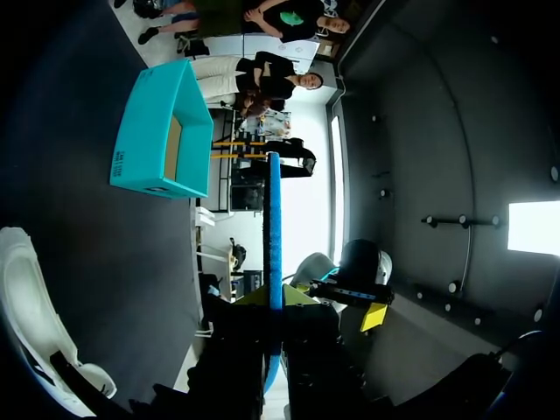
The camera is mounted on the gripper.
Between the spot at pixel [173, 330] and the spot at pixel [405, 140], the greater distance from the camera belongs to the spot at pixel [405, 140].
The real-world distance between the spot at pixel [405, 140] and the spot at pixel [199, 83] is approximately 2.8 m.
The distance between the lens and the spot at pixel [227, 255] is 2.5 m.
